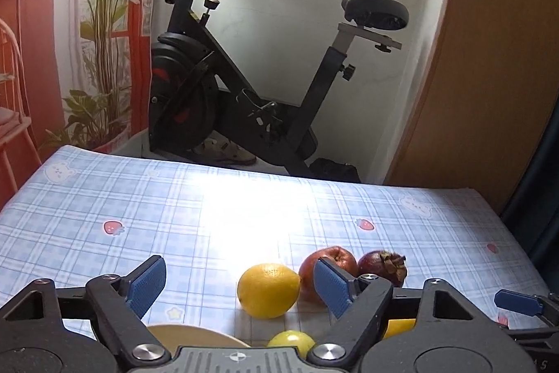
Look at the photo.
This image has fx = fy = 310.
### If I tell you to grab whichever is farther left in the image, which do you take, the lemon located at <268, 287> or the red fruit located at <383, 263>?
the lemon

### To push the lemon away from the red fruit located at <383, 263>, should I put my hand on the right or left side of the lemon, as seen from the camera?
right

